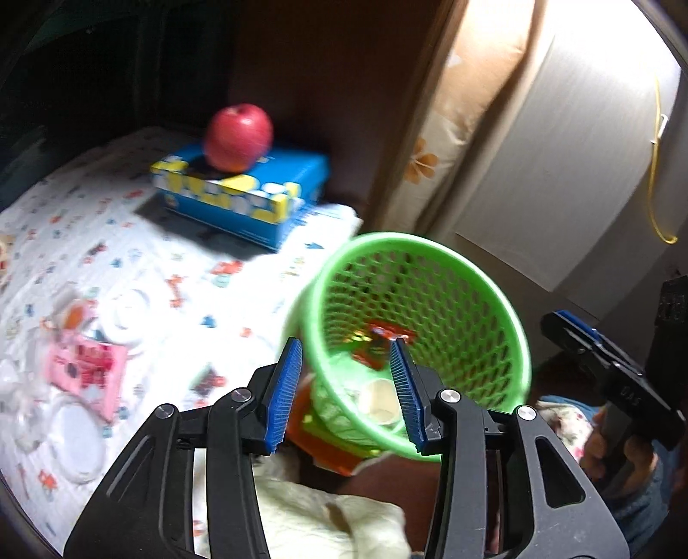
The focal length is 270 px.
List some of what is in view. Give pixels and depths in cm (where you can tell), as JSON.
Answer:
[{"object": "pink wrapper", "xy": [88, 370]}, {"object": "bed", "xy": [180, 257], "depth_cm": 29.4}]

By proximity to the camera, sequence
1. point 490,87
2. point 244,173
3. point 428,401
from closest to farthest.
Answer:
point 428,401
point 244,173
point 490,87

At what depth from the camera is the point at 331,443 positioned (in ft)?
1.393

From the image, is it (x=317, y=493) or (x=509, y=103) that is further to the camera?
(x=509, y=103)

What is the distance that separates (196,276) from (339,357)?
10.92 inches

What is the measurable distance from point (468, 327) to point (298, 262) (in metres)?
0.256

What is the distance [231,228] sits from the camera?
12.68 inches

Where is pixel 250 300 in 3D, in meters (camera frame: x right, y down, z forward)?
(-0.104, 0.025, 0.276)

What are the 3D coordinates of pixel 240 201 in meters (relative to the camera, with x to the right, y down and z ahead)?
(-0.120, -0.086, 0.276)

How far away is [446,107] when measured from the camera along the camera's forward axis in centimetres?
49.6

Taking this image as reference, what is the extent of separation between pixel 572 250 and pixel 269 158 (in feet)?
2.350

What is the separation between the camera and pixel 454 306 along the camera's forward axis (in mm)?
365

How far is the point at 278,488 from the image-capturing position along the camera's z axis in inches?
10.90

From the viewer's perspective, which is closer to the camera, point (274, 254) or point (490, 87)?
point (274, 254)

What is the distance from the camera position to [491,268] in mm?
648

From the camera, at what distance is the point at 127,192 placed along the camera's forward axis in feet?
1.148

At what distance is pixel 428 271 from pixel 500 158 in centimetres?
34.9

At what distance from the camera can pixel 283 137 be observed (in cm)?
37.6
